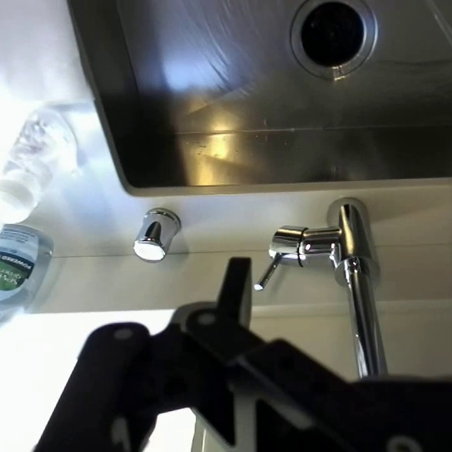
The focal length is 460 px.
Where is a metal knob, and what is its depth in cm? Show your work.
Location: (157, 235)
Opposite edges: (143, 260), (168, 210)
Span in pixels = sqrt((168 - 143)^2 + (260 - 210)^2) = 56 px
Physical span ≈ 7.1 cm
Depth = focal length * physical span / span in pixels = 460 * 7.1 / 56 = 58.3 cm
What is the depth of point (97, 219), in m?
0.602
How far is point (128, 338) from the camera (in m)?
0.105
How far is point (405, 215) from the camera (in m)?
0.610
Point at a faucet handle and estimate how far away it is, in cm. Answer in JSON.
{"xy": [268, 273], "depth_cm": 53.4}
